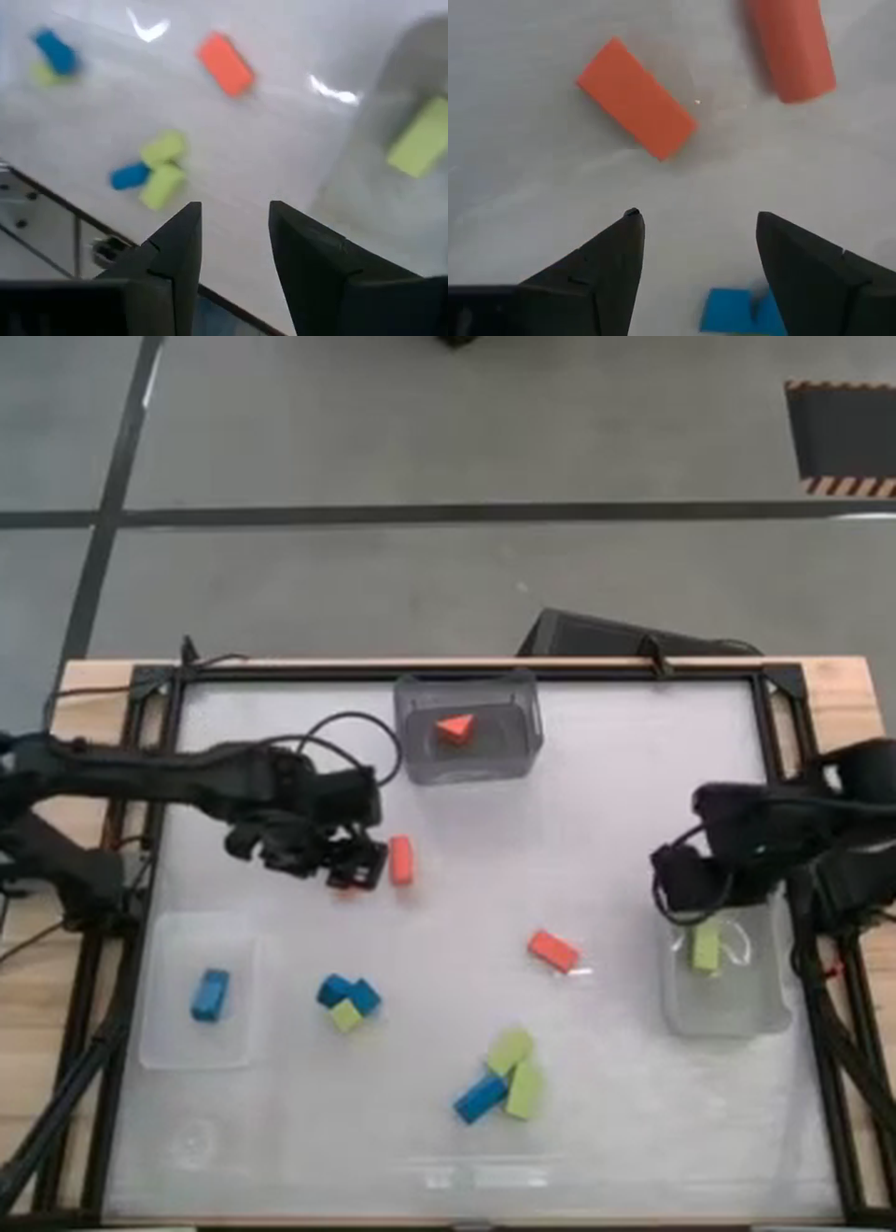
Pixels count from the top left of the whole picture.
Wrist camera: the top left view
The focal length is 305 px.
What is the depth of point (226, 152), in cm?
35.4
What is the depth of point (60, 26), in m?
0.41
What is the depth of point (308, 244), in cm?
7.5
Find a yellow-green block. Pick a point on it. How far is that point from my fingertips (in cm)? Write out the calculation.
Where the fingertips would meet: pixel (242, 217), depth ≈ 10.9 cm
Yellow-green block: pixel (430, 136), depth ≈ 23.1 cm
Ahead = object depth - fingertip depth = 23.1 - 10.9 = 12.2 cm
Right of the fingertips ≈ 15.7 cm
Down from the fingertips ≈ -4.1 cm
Total distance = √(ahead² + right² + down²) = √(12.2² + 15.7² + (-4.1)²) = 20.3 cm
